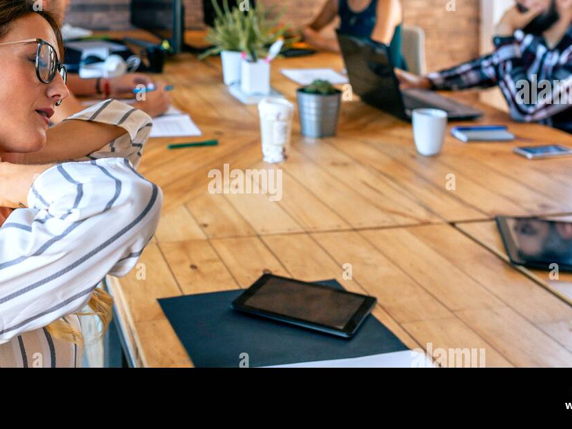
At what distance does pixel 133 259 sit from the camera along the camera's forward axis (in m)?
0.77

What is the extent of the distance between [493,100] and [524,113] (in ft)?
11.0

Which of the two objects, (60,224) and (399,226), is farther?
(399,226)

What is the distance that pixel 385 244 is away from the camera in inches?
61.3

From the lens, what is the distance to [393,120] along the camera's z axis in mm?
2553

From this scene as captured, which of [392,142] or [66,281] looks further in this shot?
[392,142]

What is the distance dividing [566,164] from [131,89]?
1.43 meters

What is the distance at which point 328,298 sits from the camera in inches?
50.8

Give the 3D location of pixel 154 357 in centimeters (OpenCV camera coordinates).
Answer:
(-18, 20, 112)

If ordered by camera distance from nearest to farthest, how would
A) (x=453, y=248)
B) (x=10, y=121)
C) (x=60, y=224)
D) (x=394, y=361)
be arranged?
(x=60, y=224) < (x=10, y=121) < (x=394, y=361) < (x=453, y=248)

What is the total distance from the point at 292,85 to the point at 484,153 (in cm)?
105

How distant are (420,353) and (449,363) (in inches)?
1.6

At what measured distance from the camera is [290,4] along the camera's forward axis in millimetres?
5333

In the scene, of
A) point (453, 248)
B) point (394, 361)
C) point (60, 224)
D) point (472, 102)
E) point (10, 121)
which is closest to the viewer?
point (60, 224)

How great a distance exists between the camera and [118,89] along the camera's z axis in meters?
2.77

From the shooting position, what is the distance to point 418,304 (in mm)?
1309

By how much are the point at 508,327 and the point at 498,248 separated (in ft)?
1.11

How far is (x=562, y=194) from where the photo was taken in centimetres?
187

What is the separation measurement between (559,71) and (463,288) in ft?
4.99

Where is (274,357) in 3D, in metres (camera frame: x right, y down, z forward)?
(-0.02, 0.20, 1.12)

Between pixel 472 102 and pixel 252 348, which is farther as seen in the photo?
pixel 472 102

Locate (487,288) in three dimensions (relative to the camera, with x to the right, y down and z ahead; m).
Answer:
(0.33, 0.12, 1.36)

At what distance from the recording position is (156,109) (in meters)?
2.53
